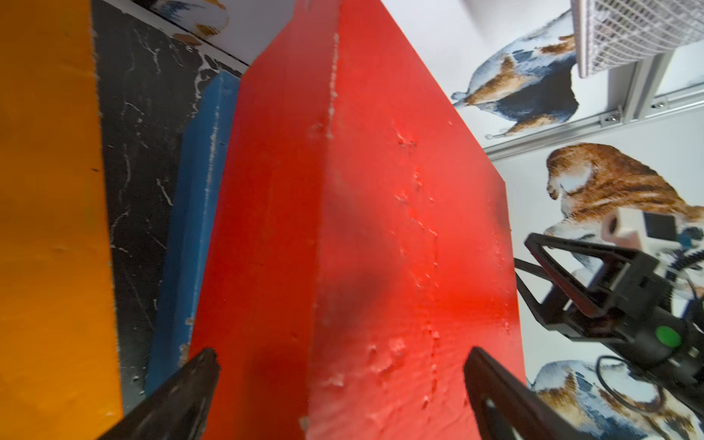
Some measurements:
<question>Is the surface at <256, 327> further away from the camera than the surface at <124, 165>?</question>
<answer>No</answer>
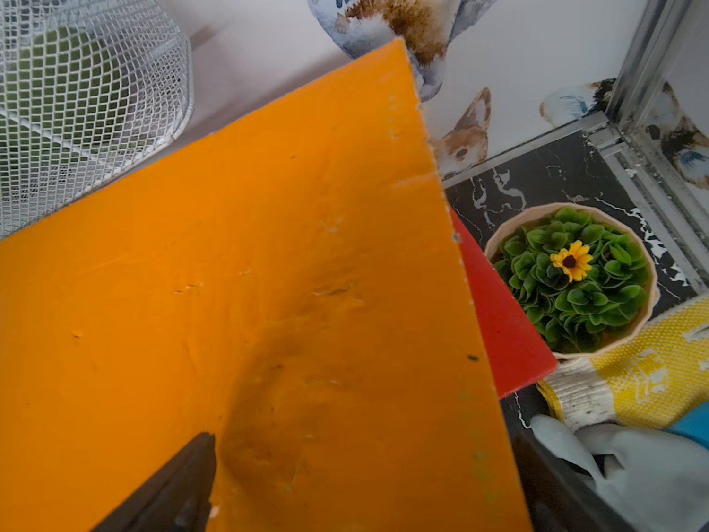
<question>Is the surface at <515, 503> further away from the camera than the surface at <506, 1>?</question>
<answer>No</answer>
